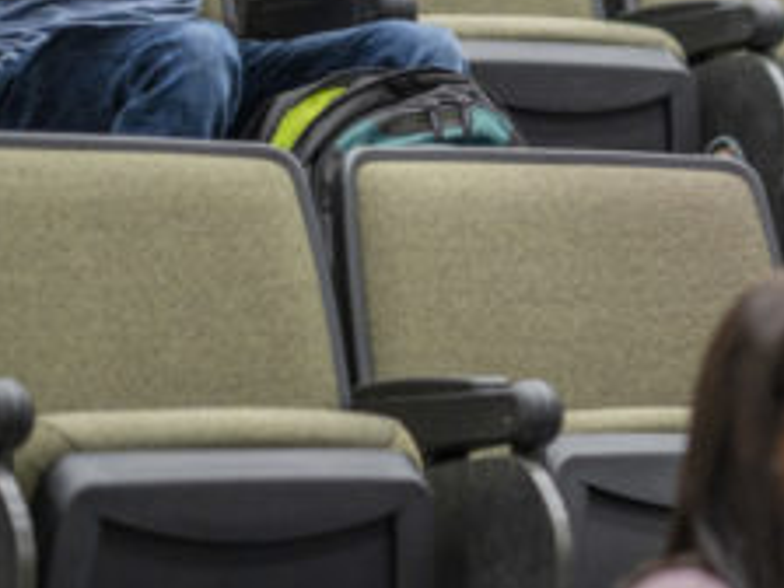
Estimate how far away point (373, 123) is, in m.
7.777
